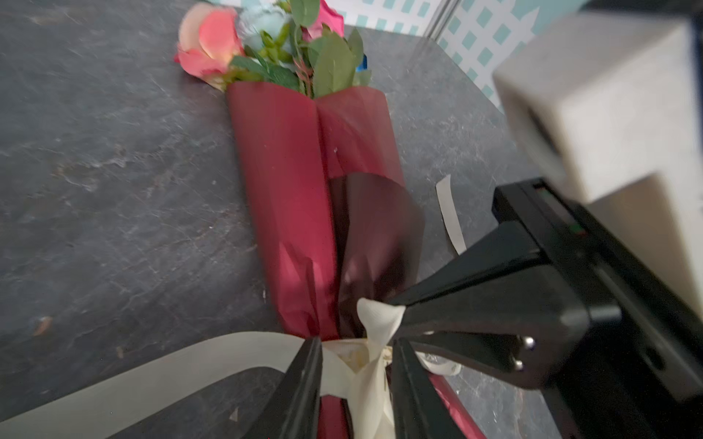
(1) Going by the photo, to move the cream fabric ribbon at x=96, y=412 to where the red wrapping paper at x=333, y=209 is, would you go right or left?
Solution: right
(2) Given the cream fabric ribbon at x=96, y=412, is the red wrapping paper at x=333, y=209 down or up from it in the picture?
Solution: up
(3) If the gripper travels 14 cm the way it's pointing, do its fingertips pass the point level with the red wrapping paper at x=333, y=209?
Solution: yes
